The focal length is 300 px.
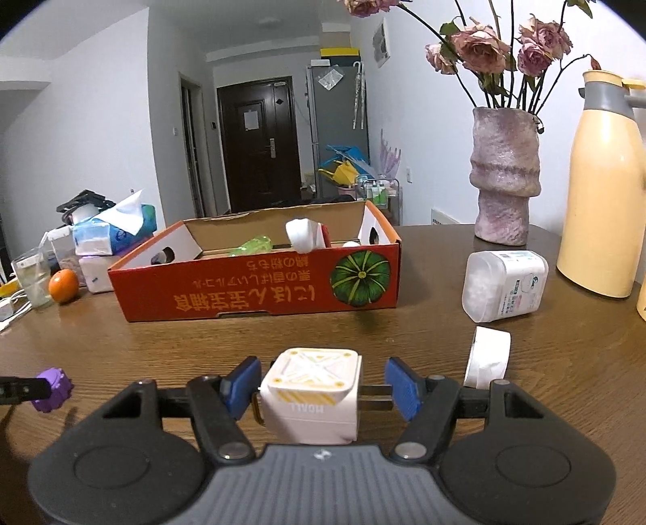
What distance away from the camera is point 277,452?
0.056m

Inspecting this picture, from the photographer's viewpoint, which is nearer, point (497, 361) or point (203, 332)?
point (497, 361)

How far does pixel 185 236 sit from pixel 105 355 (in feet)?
0.902

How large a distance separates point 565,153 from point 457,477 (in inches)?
31.27

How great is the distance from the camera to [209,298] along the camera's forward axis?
0.986ft

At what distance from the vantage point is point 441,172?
1.272 meters

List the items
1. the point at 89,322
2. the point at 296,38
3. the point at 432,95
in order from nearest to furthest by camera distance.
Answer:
the point at 89,322 → the point at 432,95 → the point at 296,38

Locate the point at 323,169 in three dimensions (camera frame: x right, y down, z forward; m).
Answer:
(-0.009, -1.133, 2.642)

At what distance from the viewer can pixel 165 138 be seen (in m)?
2.417

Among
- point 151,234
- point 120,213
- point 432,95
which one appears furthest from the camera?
point 432,95

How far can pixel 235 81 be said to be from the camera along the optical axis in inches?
143.68

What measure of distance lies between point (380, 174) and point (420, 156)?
94.7cm

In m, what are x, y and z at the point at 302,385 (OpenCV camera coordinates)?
(-0.008, 0.035, 0.108)

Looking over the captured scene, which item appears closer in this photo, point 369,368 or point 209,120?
point 369,368

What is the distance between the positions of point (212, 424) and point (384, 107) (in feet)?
8.060

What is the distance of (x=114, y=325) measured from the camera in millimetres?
317

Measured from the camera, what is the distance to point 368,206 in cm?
44.9

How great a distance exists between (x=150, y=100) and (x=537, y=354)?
308.8 cm

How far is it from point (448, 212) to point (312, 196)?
3.159m

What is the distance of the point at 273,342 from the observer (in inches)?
10.69

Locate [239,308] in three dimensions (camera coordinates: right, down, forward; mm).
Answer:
(-89, 18, 307)

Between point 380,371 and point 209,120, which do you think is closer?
point 380,371

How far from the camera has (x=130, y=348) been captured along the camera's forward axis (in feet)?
0.886
